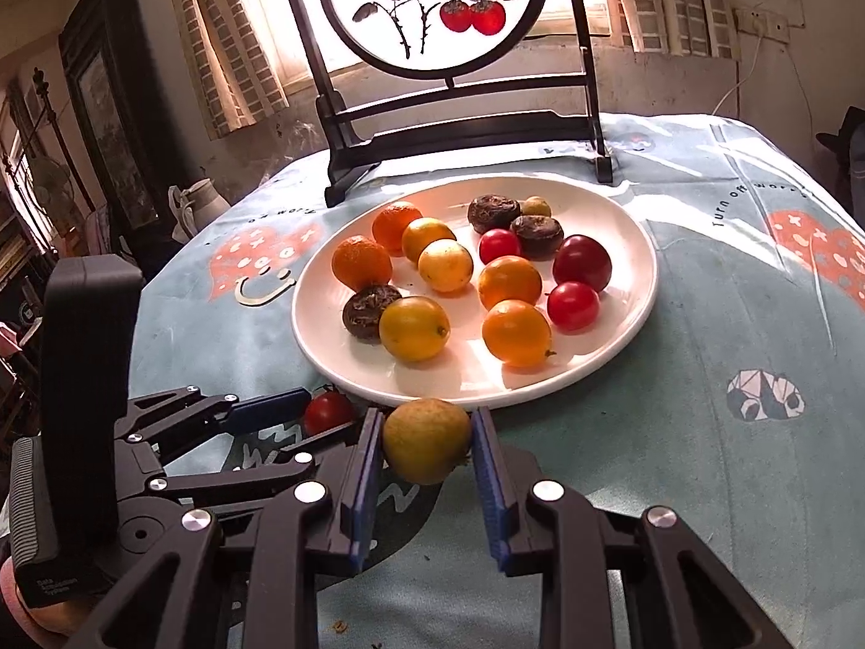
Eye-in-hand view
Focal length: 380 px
If you cut the photo vertically between the yellow-green fruit at (425, 434) and the red tomato at (573, 303), would the red tomato at (573, 303) be on the right-hand piece?
Yes
Would shifting the red tomato at (573, 303) to the left, in the camera's view, reduce its clearance from the yellow-green fruit at (425, 434)?
Yes
